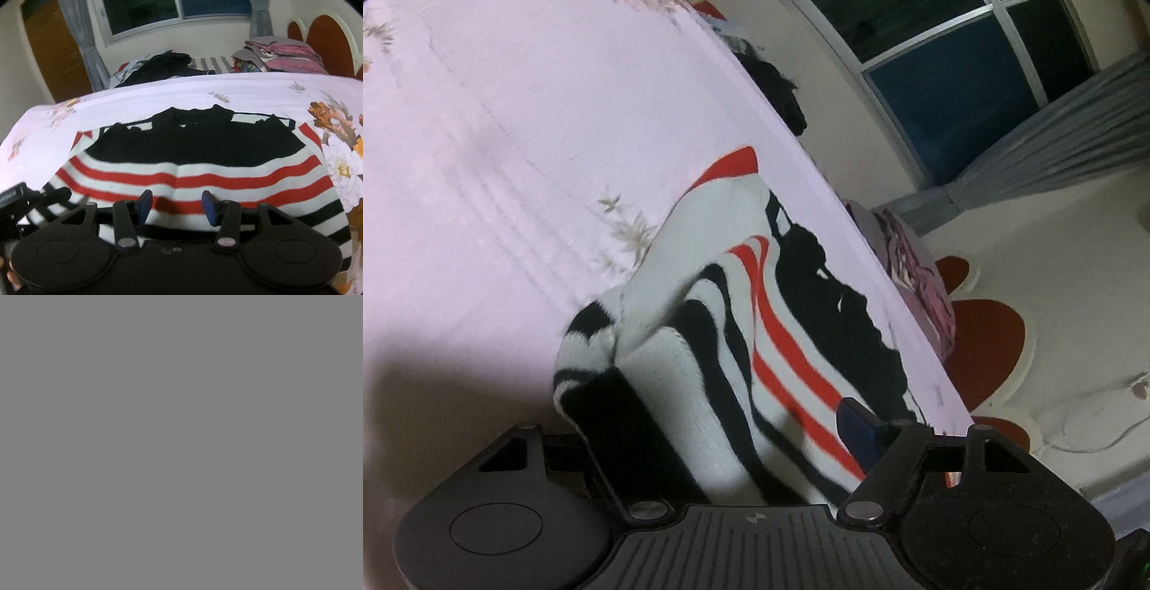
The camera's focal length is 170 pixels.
- What is the distance between the camera and the bedsheet at <158, 95>, in cm? Round it. Just the number.
= 42
- Where along the depth axis is the door at <52, 50>, counting from the camera, in cm? Round it. Just the number.
= 142
- Tell me how far into the scene the striped sweater at <181, 163> sits, measured from the camera. Report lengths in cm. Round it. Just the number.
= 23
